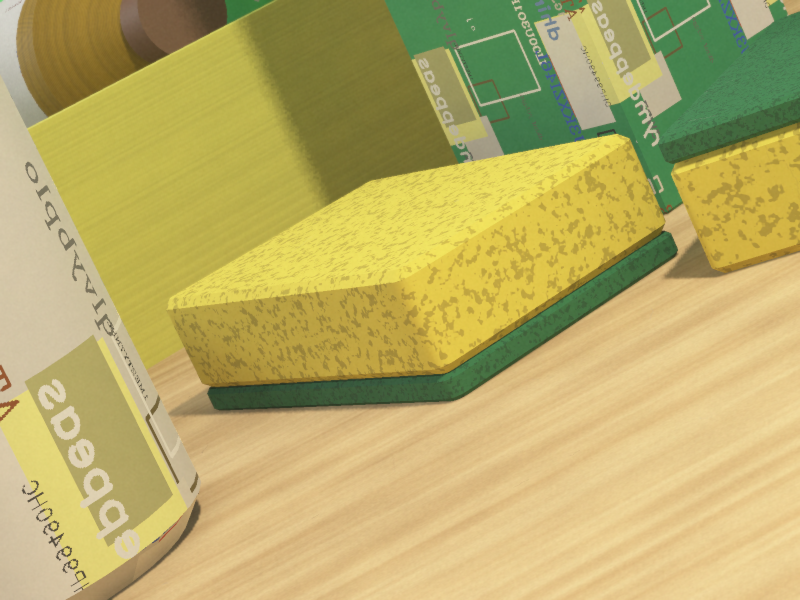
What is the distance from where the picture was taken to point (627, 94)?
1.865ft

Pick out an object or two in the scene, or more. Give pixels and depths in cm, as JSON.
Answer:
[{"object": "sponge", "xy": [425, 280], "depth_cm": 49.4}]

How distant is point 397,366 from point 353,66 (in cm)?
22.6

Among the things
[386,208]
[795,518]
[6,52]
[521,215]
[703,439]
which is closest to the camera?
[795,518]

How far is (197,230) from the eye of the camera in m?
0.69

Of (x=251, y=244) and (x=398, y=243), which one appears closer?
(x=398, y=243)

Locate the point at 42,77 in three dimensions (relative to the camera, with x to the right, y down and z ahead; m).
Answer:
(-0.111, -0.069, 0.745)

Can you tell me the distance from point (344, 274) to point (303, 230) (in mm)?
77

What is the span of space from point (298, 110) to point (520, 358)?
0.22 metres

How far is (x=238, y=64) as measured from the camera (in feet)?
2.28

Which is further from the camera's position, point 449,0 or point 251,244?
point 251,244

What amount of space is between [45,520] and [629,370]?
0.382ft

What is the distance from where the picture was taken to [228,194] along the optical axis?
2.269 feet

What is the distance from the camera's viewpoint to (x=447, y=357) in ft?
1.63

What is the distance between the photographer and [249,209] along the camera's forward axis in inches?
27.37

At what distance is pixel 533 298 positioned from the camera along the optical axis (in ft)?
1.67

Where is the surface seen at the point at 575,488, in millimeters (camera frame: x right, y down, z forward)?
(30, 32, 412)

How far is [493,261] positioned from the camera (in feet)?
1.65
